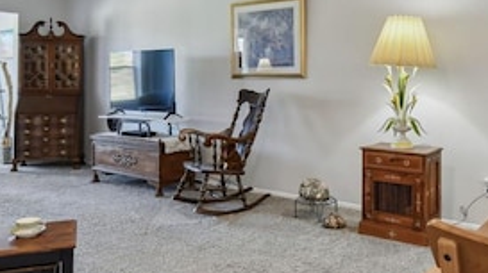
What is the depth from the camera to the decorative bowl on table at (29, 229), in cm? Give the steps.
Edges: (12, 227), (46, 227)
True size parallel to the image plane ≈ 14.9 cm
Apparent size = 46 - 12 = 34 px
Focal length ≈ 490 px
Depth = focal length × true size / apparent size = 490 × 14.9 / 34 = 214.7 cm
